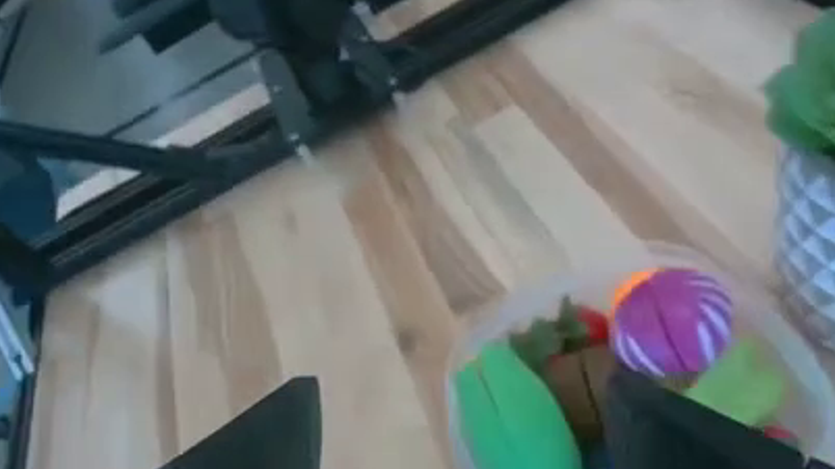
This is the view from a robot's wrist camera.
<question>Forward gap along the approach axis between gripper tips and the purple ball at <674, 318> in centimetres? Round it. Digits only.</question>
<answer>18</answer>
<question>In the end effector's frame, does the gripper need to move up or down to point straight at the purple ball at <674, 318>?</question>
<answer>down</answer>
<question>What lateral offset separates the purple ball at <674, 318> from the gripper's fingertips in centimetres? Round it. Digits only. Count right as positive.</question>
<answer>11</answer>
